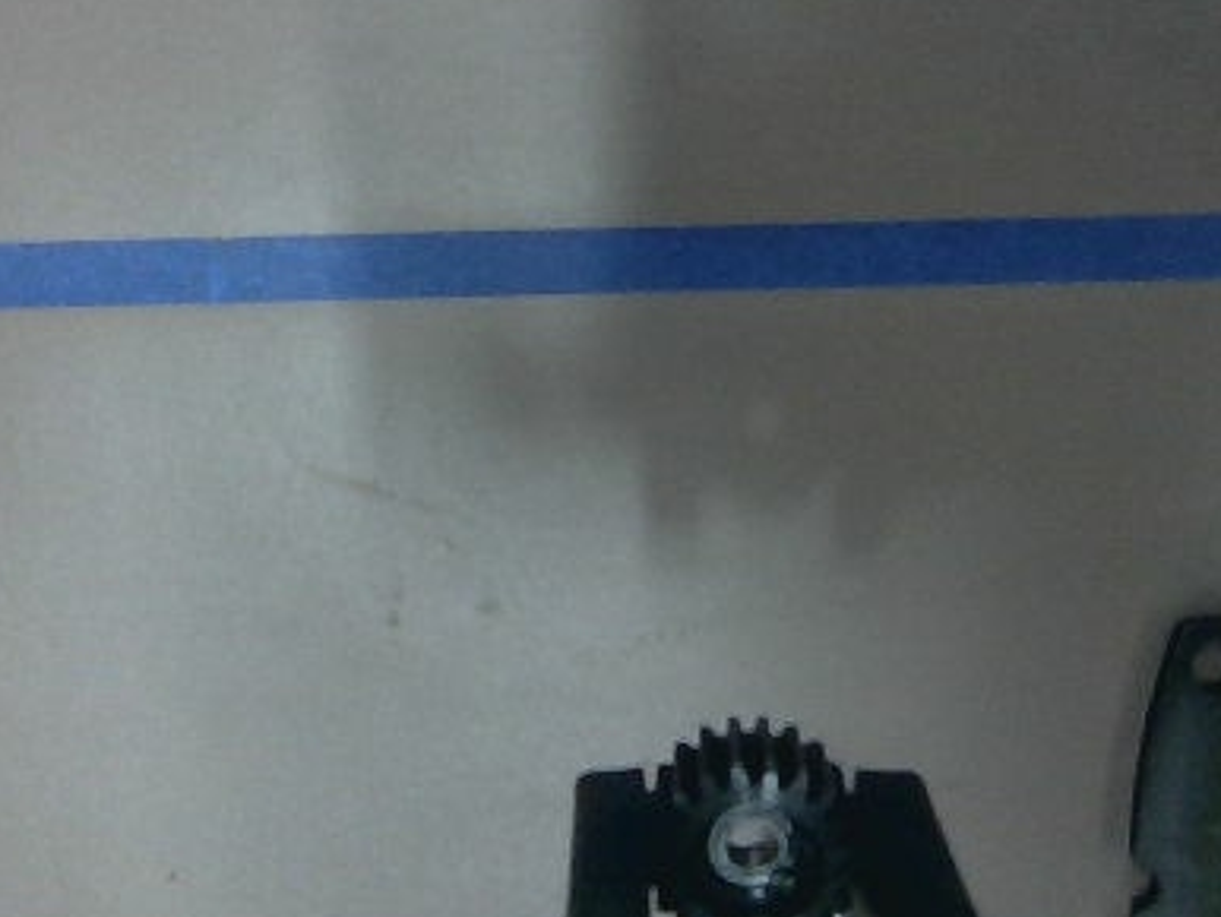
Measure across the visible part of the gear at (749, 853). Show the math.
Actual size ≈ 1.7 cm
Endpoints: (669, 853), (846, 853)
Apparent size = 846 − 669 = 177 px
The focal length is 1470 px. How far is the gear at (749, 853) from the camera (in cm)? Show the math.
Depth = focal length × actual size ÷ apparent size = 1470 × 1.7 ÷ 177 = 14.1 cm
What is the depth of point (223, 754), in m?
0.235
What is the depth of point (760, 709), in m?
0.235
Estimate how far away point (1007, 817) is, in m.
0.239
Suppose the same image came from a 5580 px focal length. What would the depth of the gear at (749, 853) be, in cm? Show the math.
Depth = focal length × actual size ÷ apparent size = 5580 × 1.7 ÷ 177 = 53.6 cm
